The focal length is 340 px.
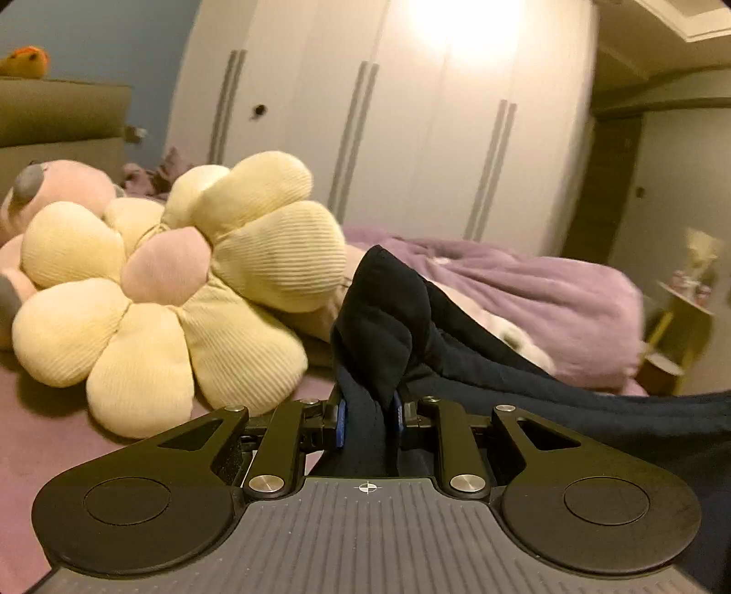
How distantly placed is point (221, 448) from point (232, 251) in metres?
0.405

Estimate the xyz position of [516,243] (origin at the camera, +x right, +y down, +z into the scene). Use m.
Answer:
(0.873, -0.342, 1.853)

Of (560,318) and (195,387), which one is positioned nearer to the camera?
(195,387)

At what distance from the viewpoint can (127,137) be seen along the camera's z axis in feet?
4.513

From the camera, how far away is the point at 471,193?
5.807ft

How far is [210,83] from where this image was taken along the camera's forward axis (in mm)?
1549

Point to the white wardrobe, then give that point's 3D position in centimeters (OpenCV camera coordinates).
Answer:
(389,114), at (11.6, -99.6, 163.2)

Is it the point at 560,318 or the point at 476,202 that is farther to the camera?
the point at 476,202

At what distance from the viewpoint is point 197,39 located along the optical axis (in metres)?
1.423

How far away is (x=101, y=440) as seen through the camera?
0.916ft

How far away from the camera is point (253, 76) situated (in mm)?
1545

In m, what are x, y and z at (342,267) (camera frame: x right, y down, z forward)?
(-0.030, -0.042, 0.425)

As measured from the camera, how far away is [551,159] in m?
1.651

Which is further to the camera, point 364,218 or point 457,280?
point 364,218

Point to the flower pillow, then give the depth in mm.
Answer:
(174, 293), 419 mm

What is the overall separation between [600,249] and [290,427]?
336.4 centimetres

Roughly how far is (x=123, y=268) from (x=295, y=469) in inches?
19.77

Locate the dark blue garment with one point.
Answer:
[389,315]

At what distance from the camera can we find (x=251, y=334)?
40.3 centimetres

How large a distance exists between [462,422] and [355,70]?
76.17 inches
